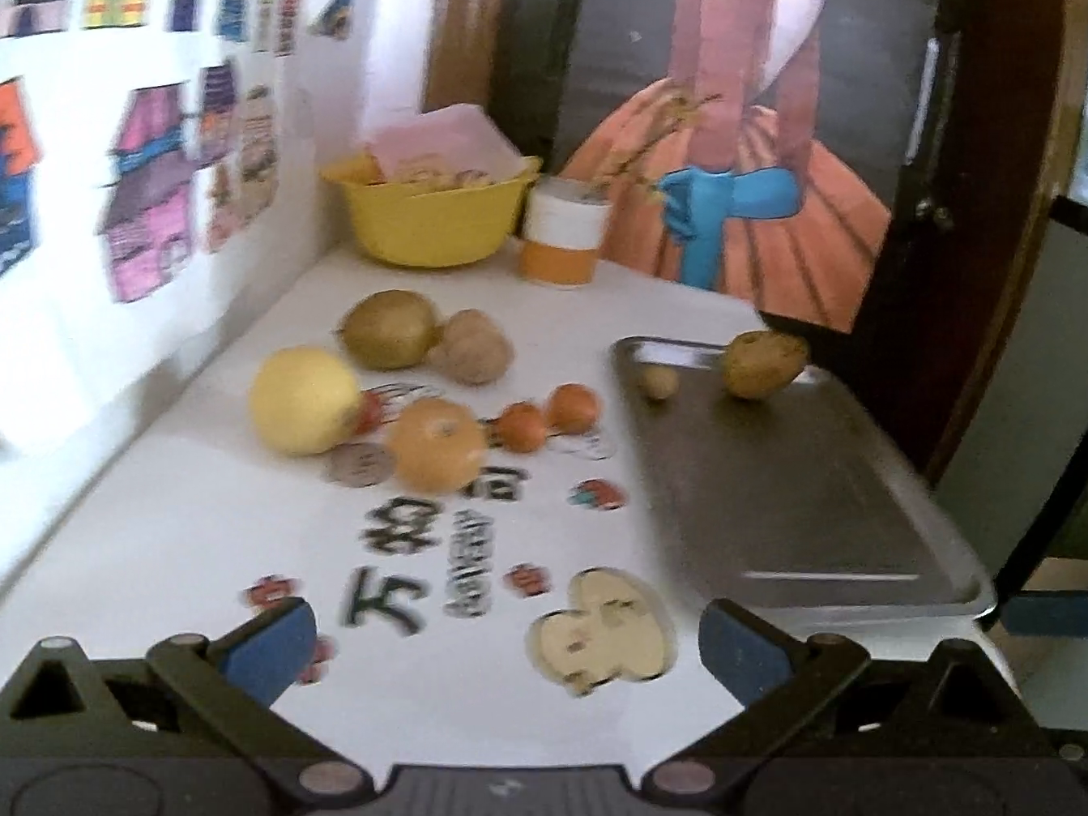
> Does moving the white-and-orange cup rightward, as the camera sees it, eat into the gap between it and the greenish fruit at (390, 330)? Answer in JSON.
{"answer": "no"}
> If this photo were mirrored by mistake, on which side of the greenish fruit at (390, 330) would the white-and-orange cup appear, right or left? Answer in JSON.
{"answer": "left"}
> Would a stick that only spans the distance from the camera to the yellow apple be long enough to touch the white-and-orange cup from the camera? Answer in JSON.
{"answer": "no"}
> After a quarter turn clockwise of the image, which of the white-and-orange cup or the yellow apple lies closer to the right edge? Answer in JSON.
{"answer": "the white-and-orange cup"}
> If the lens is focused on the white-and-orange cup, should I tell the photographer to turn the focus farther or nearer to sharpen the yellow apple? Answer in JSON.
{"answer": "nearer"}
> Tearing strips off a print of this image starting at its top, which of the white-and-orange cup or the yellow apple is torn away first? Answer in JSON.
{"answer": "the white-and-orange cup"}
